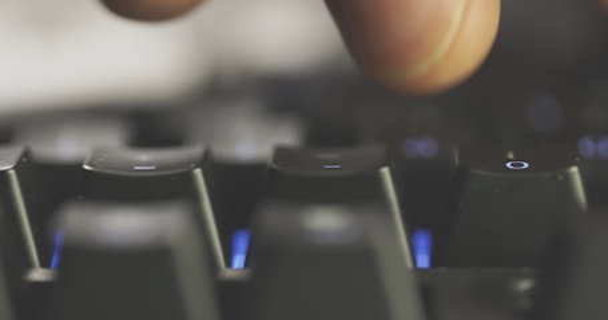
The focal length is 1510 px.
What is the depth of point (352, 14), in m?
0.167
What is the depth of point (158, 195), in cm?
15.3
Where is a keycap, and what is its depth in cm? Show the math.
Location: (508, 206)
Edges: (434, 259), (575, 159)
Apparent size = √((575 − 434)² + (259 − 159)²) = 173 px
Actual size ≈ 1.8 cm
Distance from the camera = focal length × actual size / apparent size = 1510 × 1.8 / 173 = 15.7 cm
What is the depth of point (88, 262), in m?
0.131
